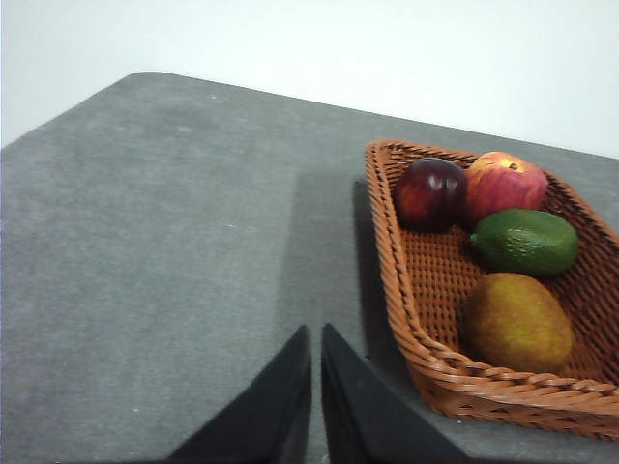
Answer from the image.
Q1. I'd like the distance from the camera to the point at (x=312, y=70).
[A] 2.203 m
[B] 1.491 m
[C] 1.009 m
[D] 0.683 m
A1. D

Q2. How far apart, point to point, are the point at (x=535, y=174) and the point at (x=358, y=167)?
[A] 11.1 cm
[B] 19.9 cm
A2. B

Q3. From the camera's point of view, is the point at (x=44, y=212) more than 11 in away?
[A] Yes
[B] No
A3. A

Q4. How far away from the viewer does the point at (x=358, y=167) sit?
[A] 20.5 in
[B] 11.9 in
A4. A

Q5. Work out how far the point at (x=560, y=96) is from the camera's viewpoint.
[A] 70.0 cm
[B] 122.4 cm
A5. A

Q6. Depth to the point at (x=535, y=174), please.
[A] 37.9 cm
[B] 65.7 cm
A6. A

